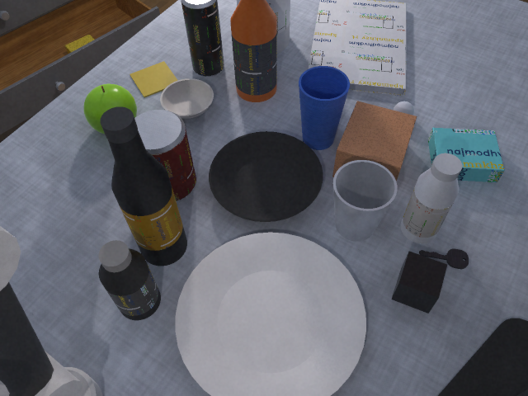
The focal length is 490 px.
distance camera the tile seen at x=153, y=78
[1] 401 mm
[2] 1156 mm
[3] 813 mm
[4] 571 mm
[3]
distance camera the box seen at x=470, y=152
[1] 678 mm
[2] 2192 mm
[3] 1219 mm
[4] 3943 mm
[1]
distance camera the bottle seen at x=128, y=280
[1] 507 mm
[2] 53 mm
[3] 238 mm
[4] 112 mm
[1]
